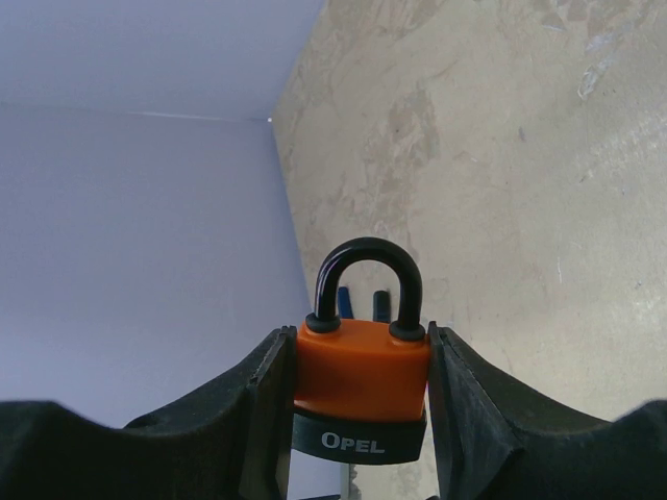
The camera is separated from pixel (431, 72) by forty-two centimetres.
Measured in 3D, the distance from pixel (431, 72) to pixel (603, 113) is nineteen centimetres.
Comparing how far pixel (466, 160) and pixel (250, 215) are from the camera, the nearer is pixel (466, 160).
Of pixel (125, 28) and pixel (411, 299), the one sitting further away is pixel (125, 28).
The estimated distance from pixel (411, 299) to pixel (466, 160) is twenty-nine centimetres.
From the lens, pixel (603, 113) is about twenty-eight centimetres away.
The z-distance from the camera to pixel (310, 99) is sixty-eight centimetres.
